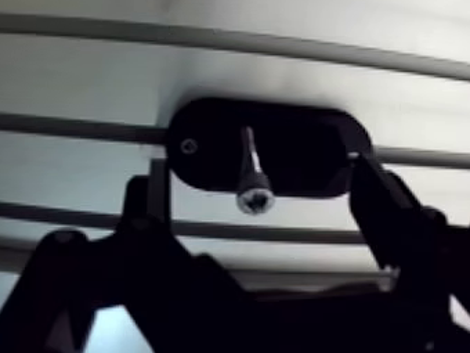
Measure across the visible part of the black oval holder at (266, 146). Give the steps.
Actual size ≈ 9.0 cm
Edges: (163, 141), (348, 157)
Apparent size = √((348 − 163)² + (157 − 141)²) = 186 px
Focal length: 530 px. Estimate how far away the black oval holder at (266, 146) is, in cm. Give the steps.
Distance from the camera = focal length × actual size / apparent size = 530 × 9.0 / 186 = 25.6 cm
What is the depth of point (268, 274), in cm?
28.5
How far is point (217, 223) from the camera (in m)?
0.276
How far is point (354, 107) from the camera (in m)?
0.257
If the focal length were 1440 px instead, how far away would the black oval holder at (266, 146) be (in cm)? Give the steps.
Distance from the camera = focal length × actual size / apparent size = 1440 × 9.0 / 186 = 69.7 cm
